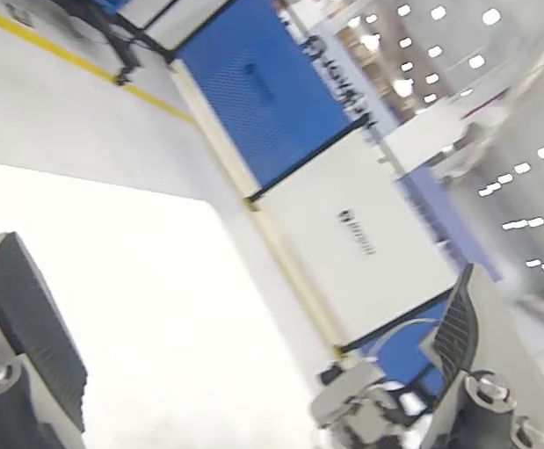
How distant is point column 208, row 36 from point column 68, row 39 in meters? 1.40
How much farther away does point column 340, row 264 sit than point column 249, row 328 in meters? 2.46
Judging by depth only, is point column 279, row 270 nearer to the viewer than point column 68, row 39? no
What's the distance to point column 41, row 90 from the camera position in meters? 1.81
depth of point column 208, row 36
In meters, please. 3.46
